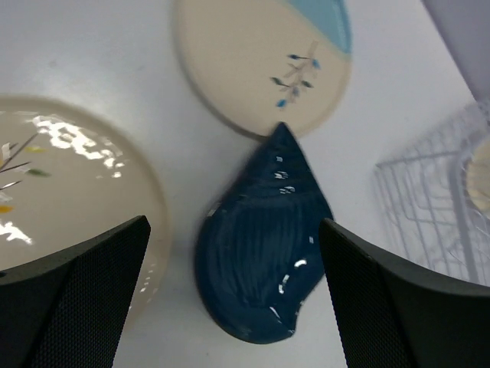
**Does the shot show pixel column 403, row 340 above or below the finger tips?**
below

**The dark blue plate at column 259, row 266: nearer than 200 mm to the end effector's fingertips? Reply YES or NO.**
YES

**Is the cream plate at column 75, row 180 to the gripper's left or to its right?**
left

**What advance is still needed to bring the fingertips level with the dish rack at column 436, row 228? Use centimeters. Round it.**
~16 cm

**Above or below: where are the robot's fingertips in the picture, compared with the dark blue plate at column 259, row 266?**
above

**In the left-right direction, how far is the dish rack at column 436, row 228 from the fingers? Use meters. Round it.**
0.30 m right

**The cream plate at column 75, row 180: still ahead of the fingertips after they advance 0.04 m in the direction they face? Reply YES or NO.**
YES

